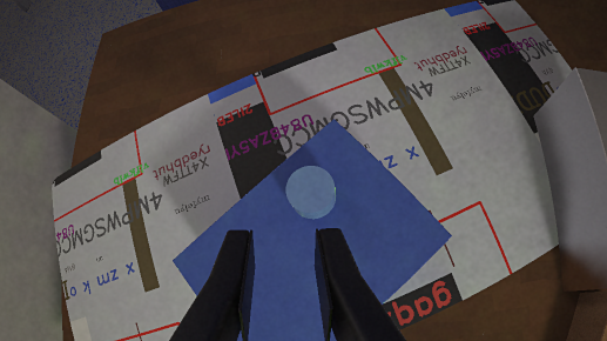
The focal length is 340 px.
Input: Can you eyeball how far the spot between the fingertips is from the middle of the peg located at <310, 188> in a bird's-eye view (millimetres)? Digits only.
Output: 34
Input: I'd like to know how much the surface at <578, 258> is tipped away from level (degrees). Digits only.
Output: 90
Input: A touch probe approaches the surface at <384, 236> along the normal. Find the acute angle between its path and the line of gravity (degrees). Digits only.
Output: 0
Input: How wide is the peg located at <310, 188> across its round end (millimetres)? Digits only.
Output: 24
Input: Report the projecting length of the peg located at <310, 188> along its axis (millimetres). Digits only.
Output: 15
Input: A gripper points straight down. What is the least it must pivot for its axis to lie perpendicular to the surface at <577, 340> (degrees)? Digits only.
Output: 90
